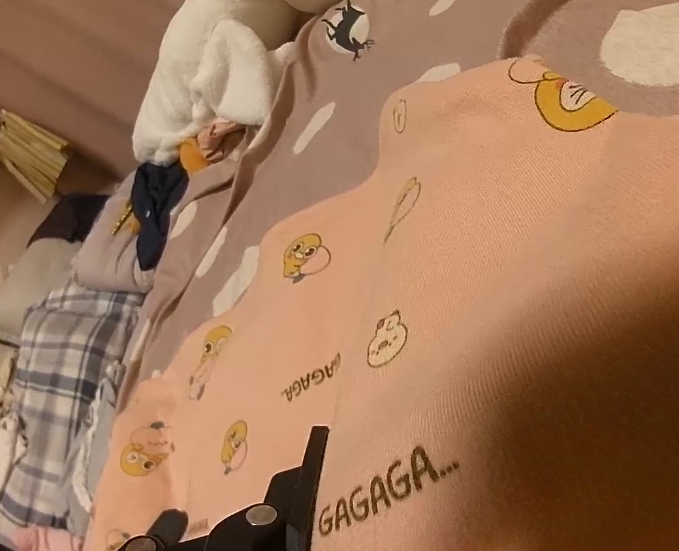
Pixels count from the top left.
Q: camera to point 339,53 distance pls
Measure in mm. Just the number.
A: 461
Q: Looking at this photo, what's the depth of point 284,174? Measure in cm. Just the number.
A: 37.0
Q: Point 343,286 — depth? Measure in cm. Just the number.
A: 13.9
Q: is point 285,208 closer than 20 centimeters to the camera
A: Nope
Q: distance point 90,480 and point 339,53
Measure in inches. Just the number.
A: 29.0
